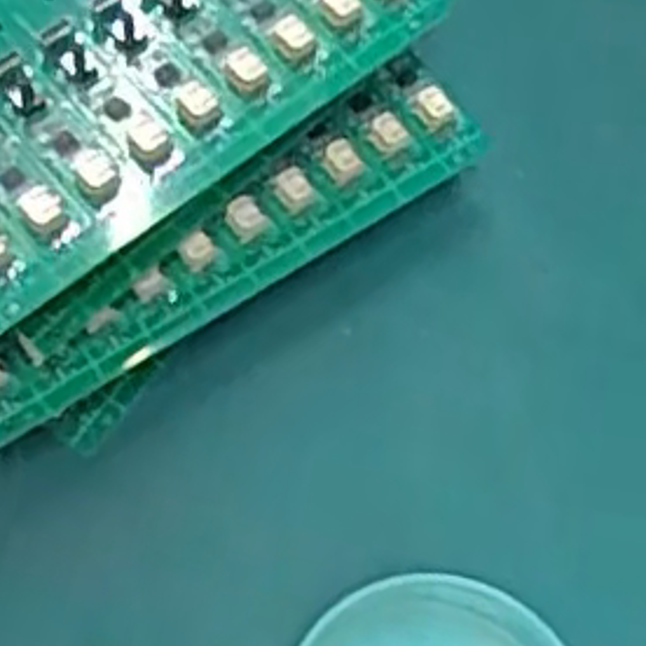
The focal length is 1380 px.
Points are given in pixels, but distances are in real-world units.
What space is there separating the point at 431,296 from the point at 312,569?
0.247 ft

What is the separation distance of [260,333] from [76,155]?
6.7cm

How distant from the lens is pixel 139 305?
0.315 meters

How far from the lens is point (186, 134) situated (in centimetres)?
30.1

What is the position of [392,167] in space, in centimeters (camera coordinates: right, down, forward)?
(1.7, -3.8, 33.6)

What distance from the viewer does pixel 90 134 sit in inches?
11.76

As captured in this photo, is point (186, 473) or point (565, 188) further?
point (565, 188)

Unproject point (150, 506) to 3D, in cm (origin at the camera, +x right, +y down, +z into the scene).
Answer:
(-4.0, 4.2, 31.7)

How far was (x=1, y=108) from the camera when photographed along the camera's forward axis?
0.299 m

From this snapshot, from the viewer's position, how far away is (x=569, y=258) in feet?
1.162

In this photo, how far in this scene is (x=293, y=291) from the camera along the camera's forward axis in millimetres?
336

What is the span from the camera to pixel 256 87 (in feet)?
1.004

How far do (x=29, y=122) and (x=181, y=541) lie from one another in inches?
3.94

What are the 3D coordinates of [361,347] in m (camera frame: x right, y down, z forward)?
(0.009, 0.006, 0.338)

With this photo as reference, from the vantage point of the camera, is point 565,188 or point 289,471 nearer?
point 289,471

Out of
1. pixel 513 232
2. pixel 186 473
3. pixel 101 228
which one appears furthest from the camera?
pixel 513 232

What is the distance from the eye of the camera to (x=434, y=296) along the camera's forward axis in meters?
0.345

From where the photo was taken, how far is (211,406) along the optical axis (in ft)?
1.081

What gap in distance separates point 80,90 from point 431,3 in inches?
3.27

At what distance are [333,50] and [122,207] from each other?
0.063 m

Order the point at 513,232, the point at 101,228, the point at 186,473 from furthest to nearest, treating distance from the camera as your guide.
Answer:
the point at 513,232 > the point at 186,473 > the point at 101,228

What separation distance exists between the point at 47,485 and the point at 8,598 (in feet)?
0.088

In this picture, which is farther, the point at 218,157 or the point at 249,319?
the point at 249,319
